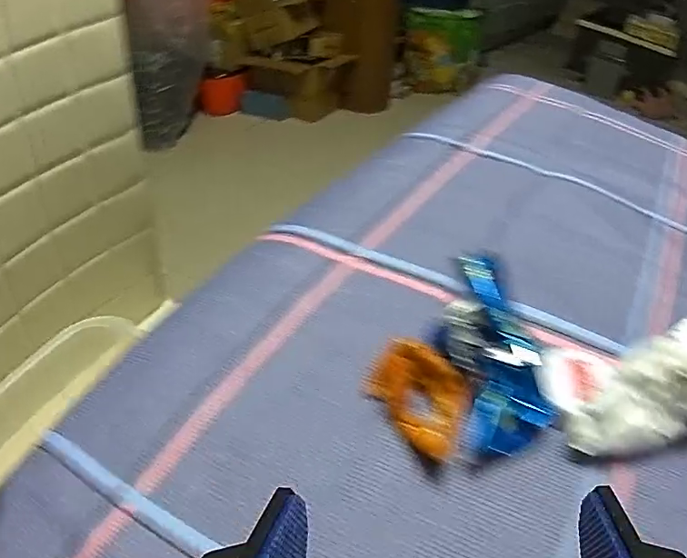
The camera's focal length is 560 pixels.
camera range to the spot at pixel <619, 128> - 48.0cm
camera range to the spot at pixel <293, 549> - 10.6cm
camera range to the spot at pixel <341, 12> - 215.5cm
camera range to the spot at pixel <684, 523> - 17.4cm
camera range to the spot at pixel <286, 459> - 20.1cm
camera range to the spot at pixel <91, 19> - 47.3cm
